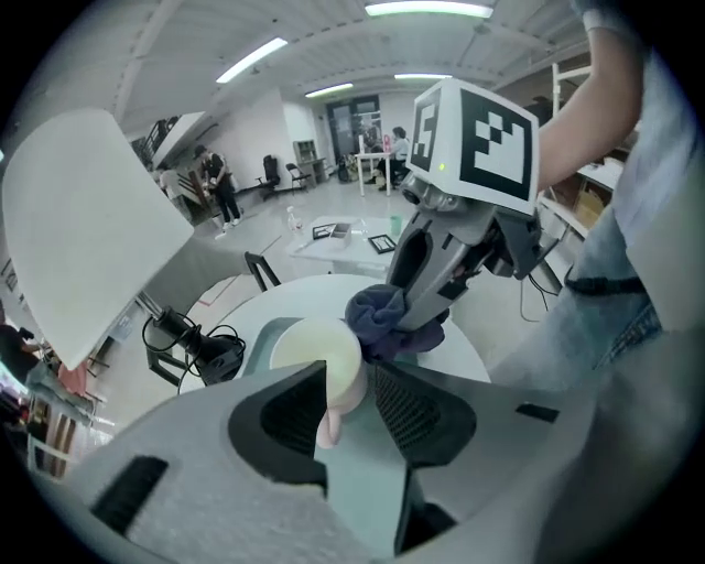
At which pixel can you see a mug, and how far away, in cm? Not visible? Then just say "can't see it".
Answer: [313, 350], 13.9 cm
